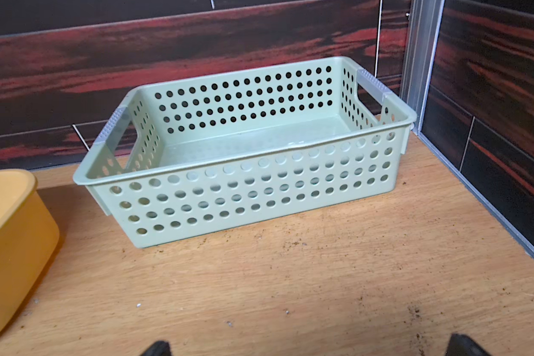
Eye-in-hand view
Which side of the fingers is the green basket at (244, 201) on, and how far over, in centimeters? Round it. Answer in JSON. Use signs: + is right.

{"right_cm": -6}

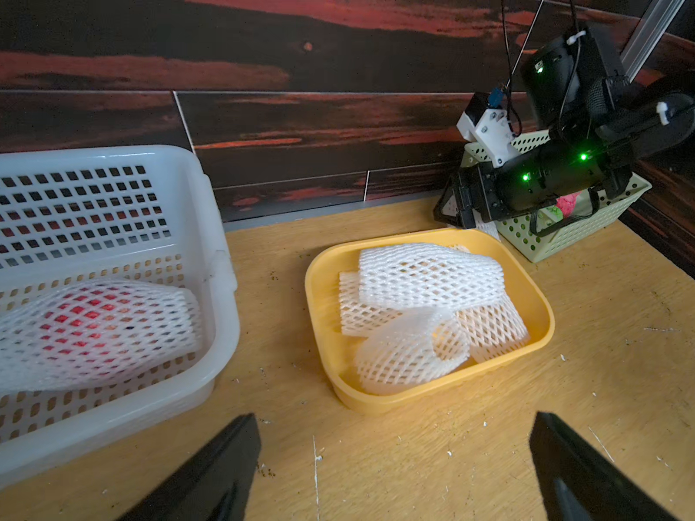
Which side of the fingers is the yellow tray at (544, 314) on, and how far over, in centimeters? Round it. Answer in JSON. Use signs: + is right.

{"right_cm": 16}

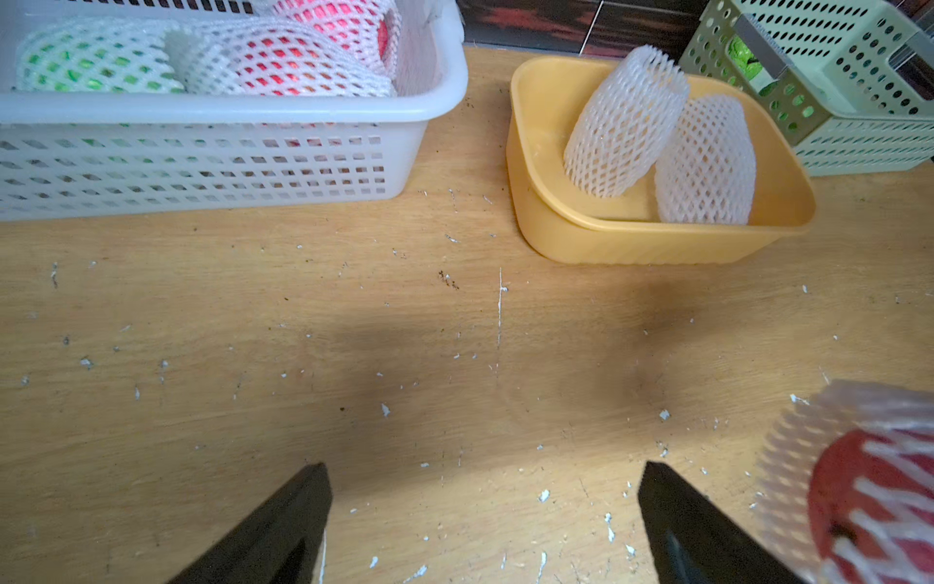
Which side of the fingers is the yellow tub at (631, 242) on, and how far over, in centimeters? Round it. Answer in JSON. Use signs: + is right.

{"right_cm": 11}

